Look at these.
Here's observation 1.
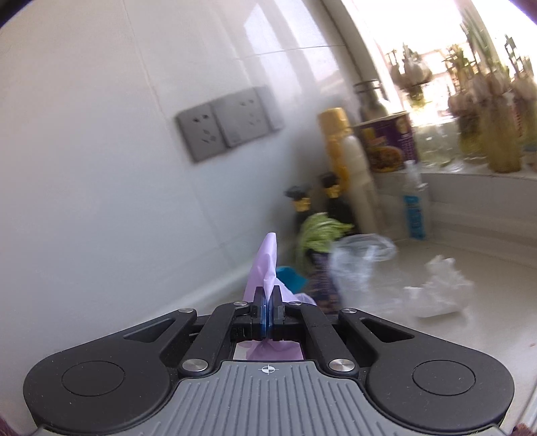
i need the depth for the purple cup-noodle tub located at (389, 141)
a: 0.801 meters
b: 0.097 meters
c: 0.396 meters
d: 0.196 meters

c

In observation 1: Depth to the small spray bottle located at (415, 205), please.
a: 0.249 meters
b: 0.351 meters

b

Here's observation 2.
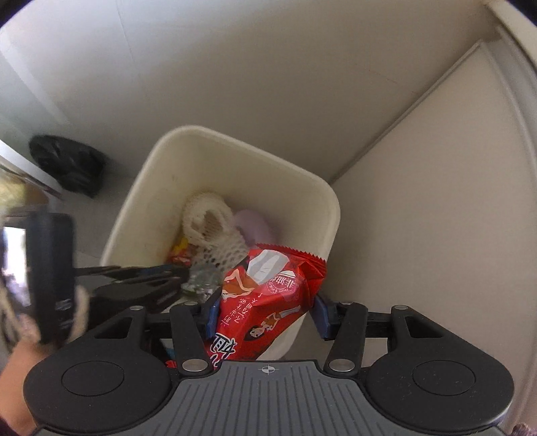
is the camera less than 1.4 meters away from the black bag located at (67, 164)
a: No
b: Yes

b

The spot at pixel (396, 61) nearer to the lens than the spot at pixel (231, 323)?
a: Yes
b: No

b

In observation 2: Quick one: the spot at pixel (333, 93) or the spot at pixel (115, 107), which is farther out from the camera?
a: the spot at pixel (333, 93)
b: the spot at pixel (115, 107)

b

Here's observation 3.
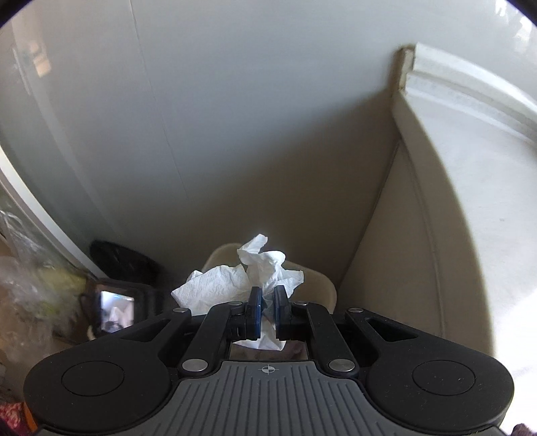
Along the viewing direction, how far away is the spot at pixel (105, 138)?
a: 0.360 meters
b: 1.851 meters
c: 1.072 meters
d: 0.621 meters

a

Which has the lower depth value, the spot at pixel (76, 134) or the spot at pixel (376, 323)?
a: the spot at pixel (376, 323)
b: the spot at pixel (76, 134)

a

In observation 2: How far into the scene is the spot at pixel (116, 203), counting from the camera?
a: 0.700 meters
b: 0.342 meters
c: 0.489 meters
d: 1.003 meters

a

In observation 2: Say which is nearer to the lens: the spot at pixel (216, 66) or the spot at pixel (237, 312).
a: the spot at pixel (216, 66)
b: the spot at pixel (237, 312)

b

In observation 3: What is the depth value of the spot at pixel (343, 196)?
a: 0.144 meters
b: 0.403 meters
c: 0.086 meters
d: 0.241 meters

b

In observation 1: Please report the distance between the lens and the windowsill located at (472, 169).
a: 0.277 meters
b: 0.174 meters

a

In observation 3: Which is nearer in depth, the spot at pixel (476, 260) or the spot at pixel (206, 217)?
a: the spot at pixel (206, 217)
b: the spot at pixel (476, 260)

b

